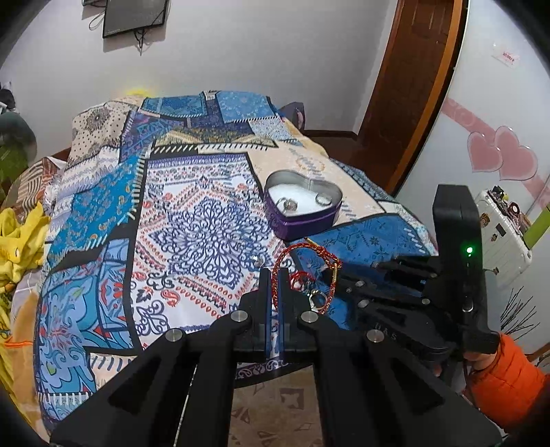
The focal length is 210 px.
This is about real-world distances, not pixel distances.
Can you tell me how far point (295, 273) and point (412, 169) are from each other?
3.993ft

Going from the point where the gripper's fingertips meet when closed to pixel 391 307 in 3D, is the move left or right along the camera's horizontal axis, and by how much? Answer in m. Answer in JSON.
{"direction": "right", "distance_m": 0.084}

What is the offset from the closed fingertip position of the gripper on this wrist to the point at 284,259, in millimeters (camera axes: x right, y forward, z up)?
(10, 93, -5)

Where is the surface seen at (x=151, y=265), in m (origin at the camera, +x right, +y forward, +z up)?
(-0.117, 0.172, -0.042)

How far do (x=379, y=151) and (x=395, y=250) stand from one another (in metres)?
1.970

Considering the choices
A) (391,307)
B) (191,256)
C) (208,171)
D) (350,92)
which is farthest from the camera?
(350,92)

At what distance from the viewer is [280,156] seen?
1.237ft

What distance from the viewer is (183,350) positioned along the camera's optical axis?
5.8 cm

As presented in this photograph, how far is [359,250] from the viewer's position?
0.784 ft

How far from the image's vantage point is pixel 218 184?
0.979ft

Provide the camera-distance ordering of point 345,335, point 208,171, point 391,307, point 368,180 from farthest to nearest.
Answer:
point 368,180, point 208,171, point 391,307, point 345,335

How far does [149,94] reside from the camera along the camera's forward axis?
3.336 feet

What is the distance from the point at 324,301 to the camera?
0.622 ft

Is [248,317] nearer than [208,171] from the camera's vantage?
Yes

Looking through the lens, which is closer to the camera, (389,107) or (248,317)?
(248,317)

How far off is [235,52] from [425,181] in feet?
4.756

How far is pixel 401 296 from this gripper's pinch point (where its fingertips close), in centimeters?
9.7

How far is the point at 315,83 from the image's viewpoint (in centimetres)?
150.2

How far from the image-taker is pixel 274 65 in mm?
1251

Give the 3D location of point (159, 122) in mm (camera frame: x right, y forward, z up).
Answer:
(-345, 509, 296)

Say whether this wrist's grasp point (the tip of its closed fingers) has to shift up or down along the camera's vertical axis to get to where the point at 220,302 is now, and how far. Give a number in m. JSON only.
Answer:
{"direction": "down", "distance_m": 0.032}

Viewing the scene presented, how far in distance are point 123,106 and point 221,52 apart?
941 millimetres

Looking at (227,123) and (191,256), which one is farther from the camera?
(227,123)

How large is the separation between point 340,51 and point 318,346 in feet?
6.636

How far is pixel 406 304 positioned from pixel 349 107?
2.207 meters

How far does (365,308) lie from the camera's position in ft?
0.436

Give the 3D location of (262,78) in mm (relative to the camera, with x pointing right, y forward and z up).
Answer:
(-96, 1307, 1057)
